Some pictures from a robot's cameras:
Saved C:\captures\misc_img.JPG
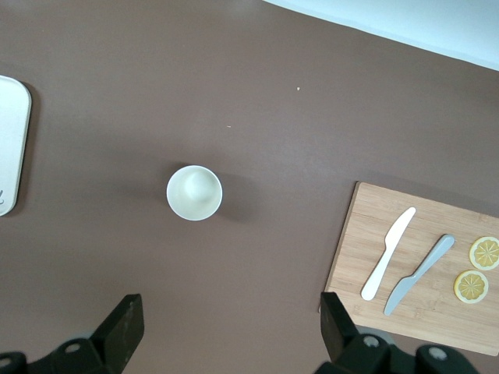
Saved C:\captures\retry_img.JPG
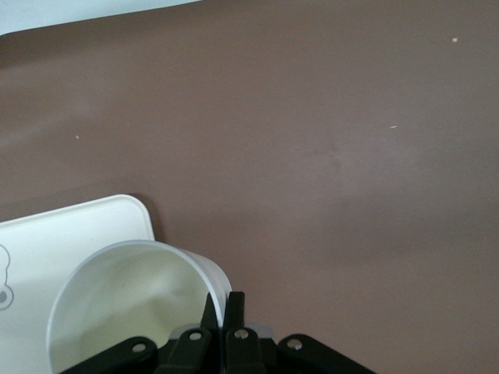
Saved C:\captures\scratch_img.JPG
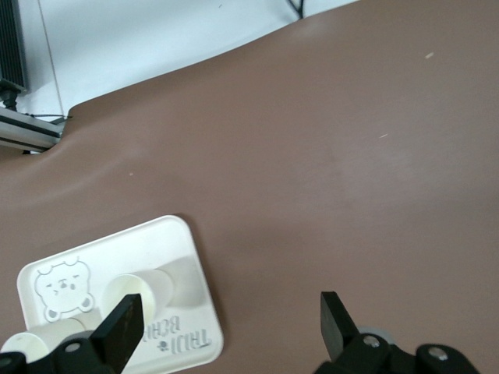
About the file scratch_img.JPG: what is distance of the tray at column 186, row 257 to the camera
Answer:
45.2 cm
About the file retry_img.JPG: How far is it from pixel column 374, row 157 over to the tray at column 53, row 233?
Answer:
39.9 cm
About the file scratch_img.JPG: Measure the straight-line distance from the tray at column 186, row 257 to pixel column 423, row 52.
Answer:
44.7 cm
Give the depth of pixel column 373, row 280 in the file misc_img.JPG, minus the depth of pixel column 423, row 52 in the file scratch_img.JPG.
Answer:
8.9 cm
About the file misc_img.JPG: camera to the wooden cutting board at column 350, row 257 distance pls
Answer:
50.2 cm
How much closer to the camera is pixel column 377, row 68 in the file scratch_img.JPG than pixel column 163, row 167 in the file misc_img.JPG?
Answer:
6.6 cm
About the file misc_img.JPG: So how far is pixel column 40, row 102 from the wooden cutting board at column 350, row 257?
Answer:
55.9 cm
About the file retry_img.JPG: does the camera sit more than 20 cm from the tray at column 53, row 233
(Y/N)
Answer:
Y
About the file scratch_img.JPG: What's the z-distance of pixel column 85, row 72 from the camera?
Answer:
51.1 cm
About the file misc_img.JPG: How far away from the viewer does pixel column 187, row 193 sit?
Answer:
48.3 cm
